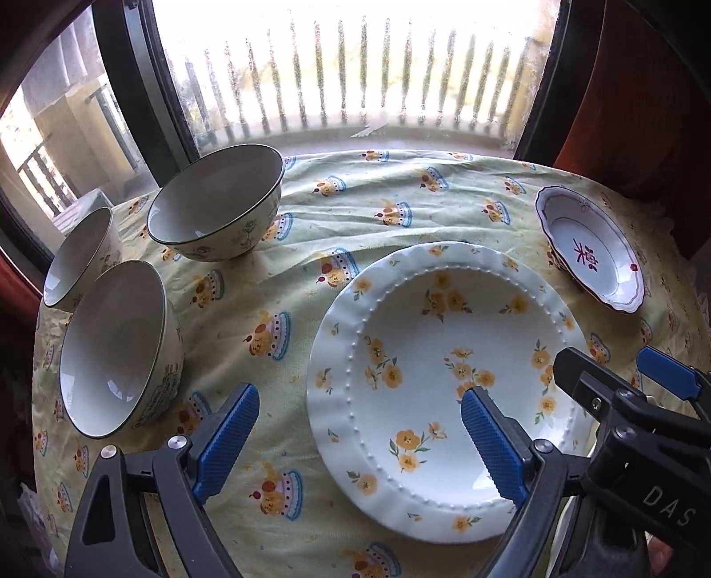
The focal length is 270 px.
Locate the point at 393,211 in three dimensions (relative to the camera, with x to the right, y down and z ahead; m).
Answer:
(0.035, -0.098, 0.256)

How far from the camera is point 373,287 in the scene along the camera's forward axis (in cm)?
17.9

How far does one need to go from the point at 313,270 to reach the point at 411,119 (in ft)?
6.539

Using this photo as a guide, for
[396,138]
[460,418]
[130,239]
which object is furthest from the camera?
[396,138]

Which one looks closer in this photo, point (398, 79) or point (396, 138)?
point (398, 79)

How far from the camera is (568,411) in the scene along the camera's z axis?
139 millimetres

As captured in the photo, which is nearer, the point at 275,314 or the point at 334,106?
the point at 275,314

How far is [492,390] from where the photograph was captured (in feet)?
0.565

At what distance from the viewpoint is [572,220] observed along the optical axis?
0.255 m

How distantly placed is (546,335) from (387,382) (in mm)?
127

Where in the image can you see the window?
(355, 66)

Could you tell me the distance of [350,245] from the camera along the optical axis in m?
0.233

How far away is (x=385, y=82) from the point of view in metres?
1.348

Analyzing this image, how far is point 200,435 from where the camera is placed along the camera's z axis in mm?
74

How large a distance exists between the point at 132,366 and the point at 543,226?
1.257 feet

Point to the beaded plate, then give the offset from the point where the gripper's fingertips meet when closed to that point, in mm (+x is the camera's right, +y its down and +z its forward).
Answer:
(444,378), offset (60, 12, 48)

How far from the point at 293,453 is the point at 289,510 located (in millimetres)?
42

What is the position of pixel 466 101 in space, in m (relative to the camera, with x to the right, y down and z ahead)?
(0.786, -1.517, 1.438)

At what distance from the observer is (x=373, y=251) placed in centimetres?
23.2
